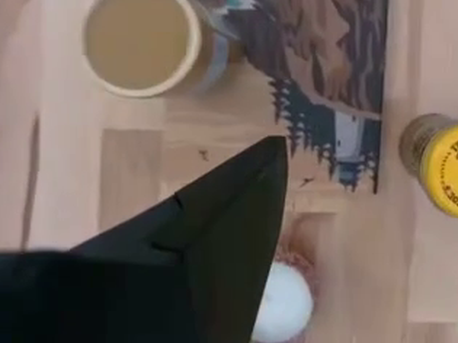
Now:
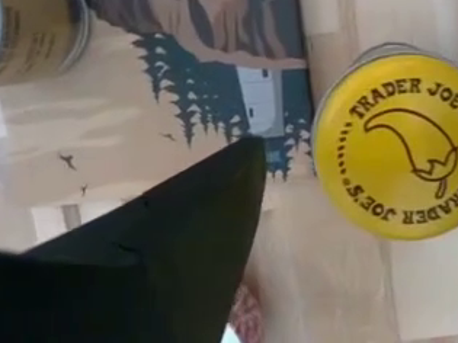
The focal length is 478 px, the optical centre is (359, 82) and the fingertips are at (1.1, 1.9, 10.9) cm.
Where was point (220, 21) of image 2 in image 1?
[331, 79]
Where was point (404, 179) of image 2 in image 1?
out of view
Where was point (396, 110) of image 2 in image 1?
out of view
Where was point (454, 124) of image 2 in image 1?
out of view
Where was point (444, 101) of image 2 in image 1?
out of view
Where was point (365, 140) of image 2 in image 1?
[456, 163]
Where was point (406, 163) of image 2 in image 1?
out of view
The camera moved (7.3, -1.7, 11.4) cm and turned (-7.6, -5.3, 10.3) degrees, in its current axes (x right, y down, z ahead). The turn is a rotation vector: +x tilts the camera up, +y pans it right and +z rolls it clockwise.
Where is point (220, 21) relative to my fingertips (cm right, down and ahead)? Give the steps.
Same point in image 1: (331, 79)
Lens distortion: small
With the camera's turn undone = (331, 79) rotated by (7.6, 5.3, -10.3) degrees = (369, 17)
Disparity in x = 369 - 220 = 149 px
Pixels from centre = 369 - 359 = 10 px
Depth = (focal length * move right - pixels from centre * move ahead) / disparity = (478 * 7.3 - 10 * 11.4) / 149 = (3489.4 - 114) / 149 = 3375.4 / 149 = 22.7 cm
Right of the camera = (x - centre x) * depth / focal length = (220 - 359) * 22.7 / 478 = -6.6 cm
Down from the camera = (y - centre y) * depth / focal length = (21 - 82) * 22.7 / 478 = -2.9 cm
Offset = (right, down, depth) - fingertips = (-6.6, -2.9, 22.7) - (1.1, 1.9, 10.9) = (-7.7, -4.8, 11.8) cm
Between the fingers? no
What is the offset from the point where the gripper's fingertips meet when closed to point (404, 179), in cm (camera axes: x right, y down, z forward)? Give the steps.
Same point in image 1: out of view, so can't triangulate
Estimated depth ~ 12.3 cm
Right of the camera = (x - centre x) * depth / focal length = (404 - 359) * 12.3 / 478 = 1.2 cm
Down from the camera = (y - centre y) * depth / focal length = (179 - 82) * 12.3 / 478 = 2.5 cm
Offset = (right, down, depth) - fingertips = (1.2, 2.5, 12.3) - (1.1, 1.9, 10.9) = (0.1, 0.6, 1.4) cm
Between the fingers? maybe
